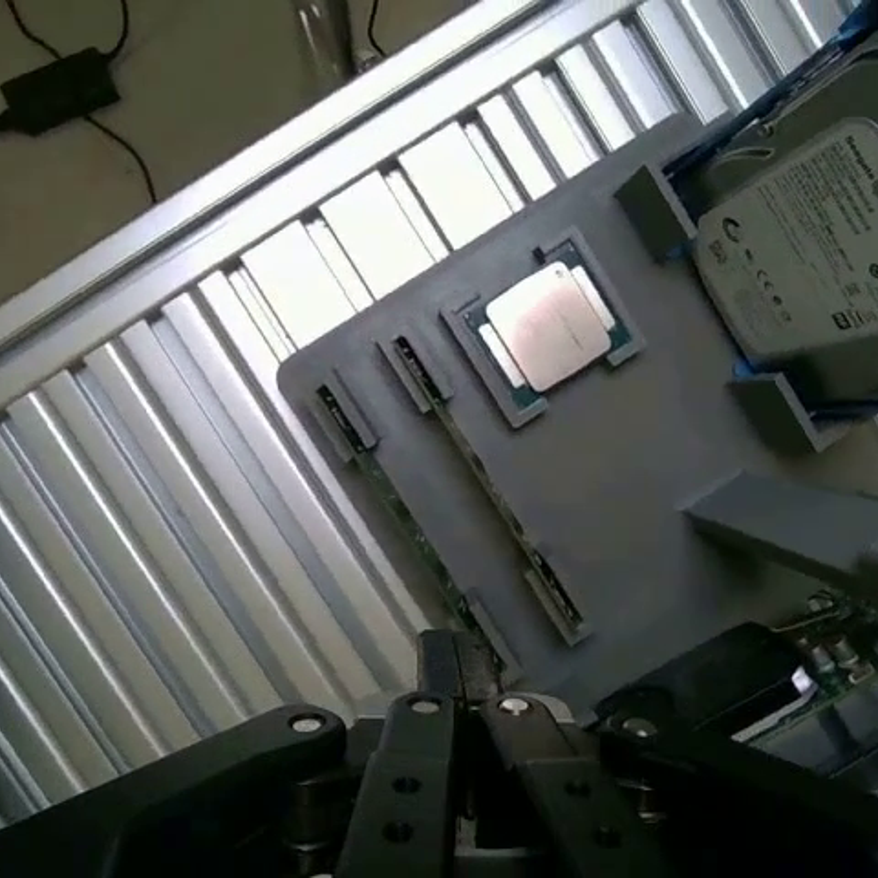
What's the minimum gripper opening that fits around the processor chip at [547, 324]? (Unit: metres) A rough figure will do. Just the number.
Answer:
0.04
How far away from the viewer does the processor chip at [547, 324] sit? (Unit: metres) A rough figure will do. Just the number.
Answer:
0.29
